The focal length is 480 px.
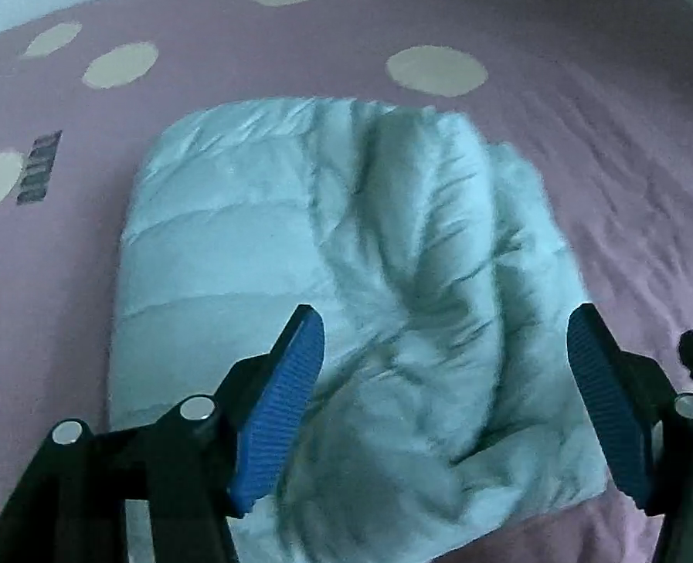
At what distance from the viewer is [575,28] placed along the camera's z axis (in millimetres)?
533

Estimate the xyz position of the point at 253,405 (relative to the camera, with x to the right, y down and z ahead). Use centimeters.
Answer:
(-1.8, 2.3, 8.6)

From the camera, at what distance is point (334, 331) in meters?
0.208

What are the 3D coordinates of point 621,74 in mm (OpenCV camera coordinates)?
(324, -243, 460)

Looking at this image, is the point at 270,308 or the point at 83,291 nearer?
the point at 270,308

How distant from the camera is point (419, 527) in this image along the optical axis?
0.125 meters

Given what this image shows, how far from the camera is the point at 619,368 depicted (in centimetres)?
8.0

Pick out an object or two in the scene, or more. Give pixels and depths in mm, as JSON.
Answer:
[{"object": "bed", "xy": [679, 175], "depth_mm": 356}, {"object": "puffy blue jacket", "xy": [339, 317], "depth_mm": 212}]

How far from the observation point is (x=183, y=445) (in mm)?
74

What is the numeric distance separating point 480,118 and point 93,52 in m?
0.516

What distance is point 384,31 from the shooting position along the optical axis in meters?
0.516

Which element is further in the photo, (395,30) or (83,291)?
(395,30)

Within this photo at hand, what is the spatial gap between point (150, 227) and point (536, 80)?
1.363 ft

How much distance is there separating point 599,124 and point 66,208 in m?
0.513

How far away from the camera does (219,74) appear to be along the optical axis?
47.3 centimetres

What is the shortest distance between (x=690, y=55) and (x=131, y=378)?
0.759 m

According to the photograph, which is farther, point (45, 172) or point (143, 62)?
point (143, 62)

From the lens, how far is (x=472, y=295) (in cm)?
19.4
